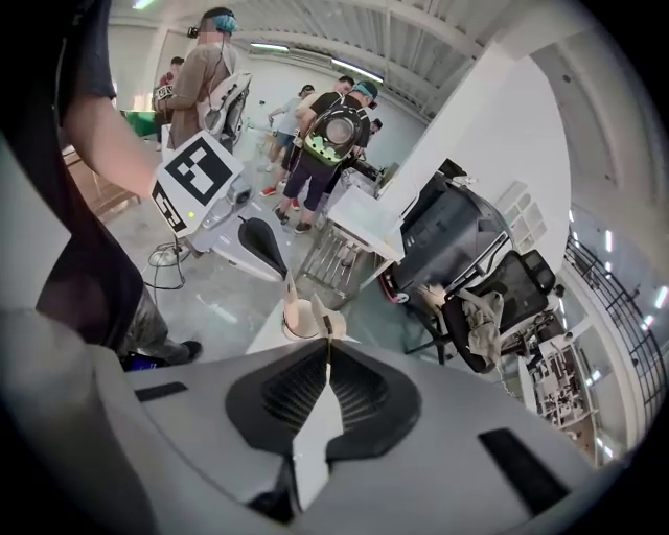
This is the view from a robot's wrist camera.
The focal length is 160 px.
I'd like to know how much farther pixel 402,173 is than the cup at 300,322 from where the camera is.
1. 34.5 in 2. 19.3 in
1

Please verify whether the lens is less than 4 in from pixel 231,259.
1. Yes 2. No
2

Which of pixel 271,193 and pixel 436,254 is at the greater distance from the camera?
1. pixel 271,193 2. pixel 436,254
1

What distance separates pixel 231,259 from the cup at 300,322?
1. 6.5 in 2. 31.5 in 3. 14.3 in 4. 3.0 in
1

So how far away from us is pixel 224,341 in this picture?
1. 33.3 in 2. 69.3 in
1

